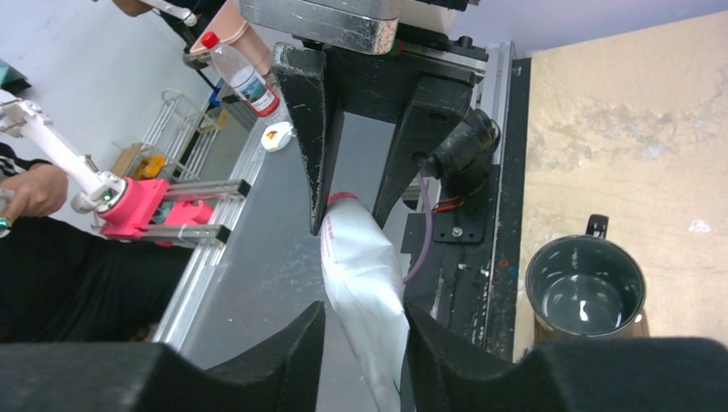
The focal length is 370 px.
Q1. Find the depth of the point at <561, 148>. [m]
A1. about 0.518 m

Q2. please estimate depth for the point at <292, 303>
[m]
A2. about 0.585 m

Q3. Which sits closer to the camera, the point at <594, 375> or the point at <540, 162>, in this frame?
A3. the point at <594, 375>

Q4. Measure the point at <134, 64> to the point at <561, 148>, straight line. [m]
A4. about 2.692 m

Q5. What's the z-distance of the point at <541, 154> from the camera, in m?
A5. about 0.526 m

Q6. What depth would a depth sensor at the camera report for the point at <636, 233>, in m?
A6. about 0.420 m

